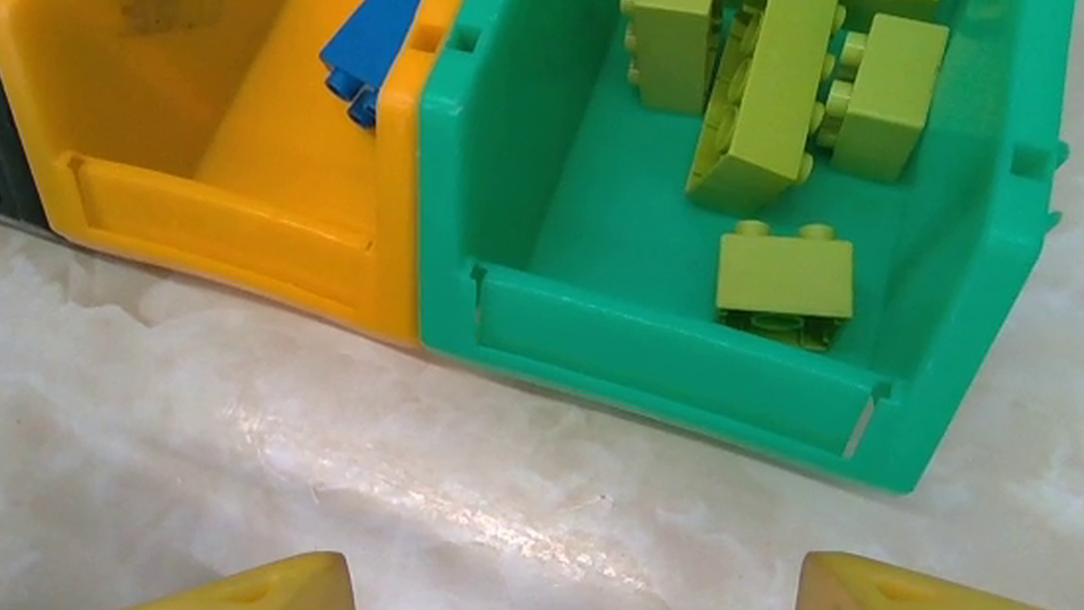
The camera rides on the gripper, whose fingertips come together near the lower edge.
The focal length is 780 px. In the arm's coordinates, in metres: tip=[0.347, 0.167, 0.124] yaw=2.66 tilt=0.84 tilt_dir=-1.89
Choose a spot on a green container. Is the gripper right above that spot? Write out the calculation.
Green container: at (591, 313)
Spot straight below the gripper: (648, 599)
Offset right in the picture ≈ -0.007 m
Offset up in the picture ≈ 0.061 m
Picture right, in the arm's axes = (cos(yaw), sin(yaw)) = (cos(2.66), sin(2.66)) = (-0.886, 0.463)
Picture up, in the arm's axes = (-sin(yaw), cos(yaw)) = (-0.463, -0.886)
Move = offset right × picture right + offset up × picture up = -0.007 × (-0.886, 0.463) + 0.061 × (-0.463, -0.886) = (-0.022, -0.057) m
New position = tip + move = (0.347, 0.167) + (-0.022, -0.057) = (0.325, 0.110) m
Length of the move = √((-0.022)² + (-0.057)²) = 0.061 m
Lined up (within 0.02 m)? 0.061 ≥ 0.02, so no
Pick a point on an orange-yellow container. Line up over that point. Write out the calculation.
Orange-yellow container: at (199, 195)
Spot straight below the gripper: (648, 599)
Offset right in the picture ≈ -0.110 m
Offset up in the picture ≈ 0.099 m
Picture right, in the arm's axes = (cos(yaw), sin(yaw)) = (cos(2.66), sin(2.66)) = (-0.886, 0.463)
Picture up, in the arm's axes = (-sin(yaw), cos(yaw)) = (-0.463, -0.886)
Move = offset right × picture right + offset up × picture up = -0.110 × (-0.886, 0.463) + 0.099 × (-0.463, -0.886) = (0.052, -0.139) m
New position = tip + move = (0.347, 0.167) + (0.052, -0.139) = (0.399, 0.028) m
Length of the move = √(0.052² + (-0.139)²) = 0.148 m
Lined up before the move (within 0.02 m)? 0.148 ≥ 0.02, so no
